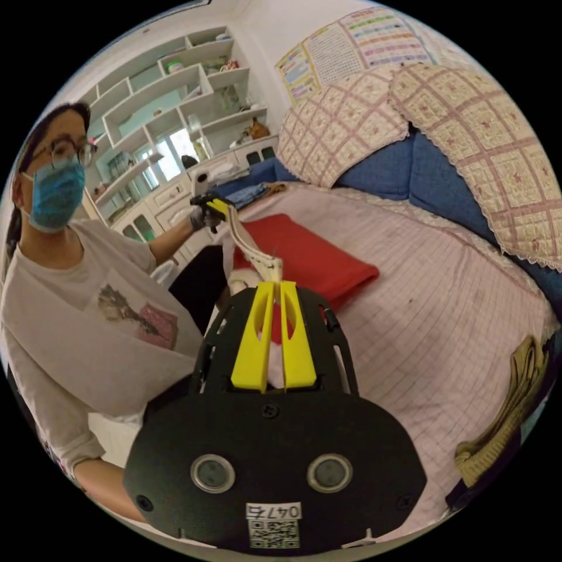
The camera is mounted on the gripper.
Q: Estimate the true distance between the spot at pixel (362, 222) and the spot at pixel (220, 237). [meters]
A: 0.527
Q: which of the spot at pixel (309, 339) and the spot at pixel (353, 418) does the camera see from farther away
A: spot at pixel (309, 339)
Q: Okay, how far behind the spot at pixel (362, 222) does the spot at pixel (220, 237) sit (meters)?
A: 0.249
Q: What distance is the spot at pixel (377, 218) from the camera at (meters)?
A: 0.372
